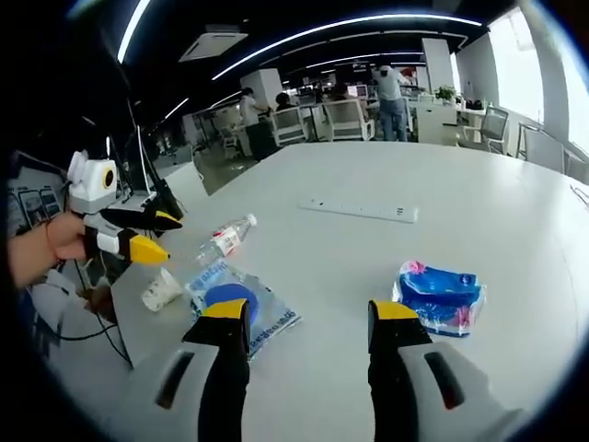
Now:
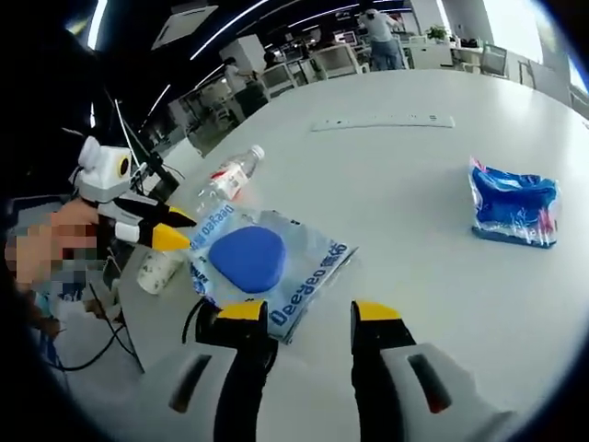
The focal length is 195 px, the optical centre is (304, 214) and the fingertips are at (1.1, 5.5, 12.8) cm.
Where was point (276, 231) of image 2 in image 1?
[254, 292]
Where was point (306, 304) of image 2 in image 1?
[263, 343]
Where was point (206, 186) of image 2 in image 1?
[207, 241]
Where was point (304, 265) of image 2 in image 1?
[267, 320]
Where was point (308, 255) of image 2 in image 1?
[271, 314]
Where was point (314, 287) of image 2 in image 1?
[269, 335]
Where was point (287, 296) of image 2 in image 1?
[254, 336]
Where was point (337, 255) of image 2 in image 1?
[288, 318]
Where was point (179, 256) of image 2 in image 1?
[179, 288]
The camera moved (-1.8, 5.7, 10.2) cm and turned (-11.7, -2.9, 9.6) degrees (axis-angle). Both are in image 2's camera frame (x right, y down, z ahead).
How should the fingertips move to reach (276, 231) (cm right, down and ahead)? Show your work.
Same point in image 1: (254, 292)
Lens distortion: too large to triangulate
Estimated depth ≈ 21.6 cm
Right of the camera = (x - centre x) * depth / focal length = (276 - 304) * 21.6 / 195 = -3.1 cm
Down from the camera = (y - centre y) * depth / focal length = (231 - 214) * 21.6 / 195 = 1.9 cm
From the fingertips = (right, down, depth) - fingertips = (-3.1, 1.9, 21.6) - (1.1, 5.5, 12.8) = (-4.2, -3.6, 8.8) cm
Between the fingers? no
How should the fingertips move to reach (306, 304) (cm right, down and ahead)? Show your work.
Same point in image 1: (263, 343)
Lens distortion: too large to triangulate
Estimated depth ≈ 12.1 cm
Right of the camera ≈ 0.2 cm
Down from the camera ≈ 6.1 cm
From the fingertips = (right, down, depth) - fingertips = (0.2, 6.1, 12.1) - (1.1, 5.5, 12.8) = (-0.9, 0.6, -0.7) cm
Between the fingers? yes
